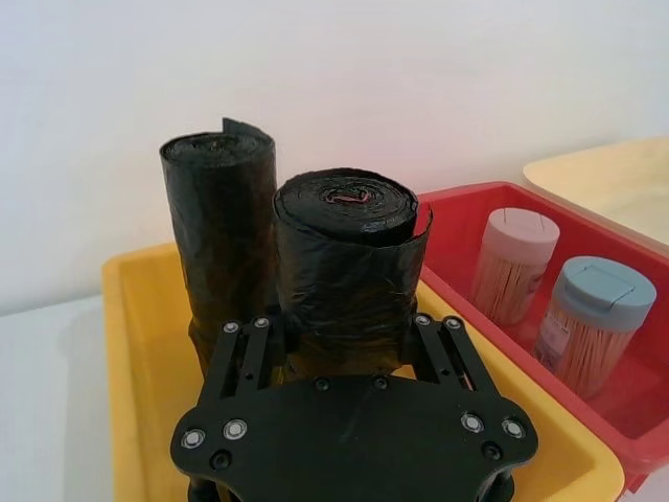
<question>Pick the farther one: the spot at pixel (402, 173) or the spot at pixel (127, 180).</question>
<answer>spot at pixel (402, 173)</answer>
<question>How far are the garbage bag at pixel (351, 255) and the spot at pixel (72, 446) from each other? Answer in centimeters.</question>
<answer>22.5</answer>
<question>What's the range from the camera to the garbage bag at pixel (351, 255)? Answer in centimeters.</question>
<answer>12.8</answer>
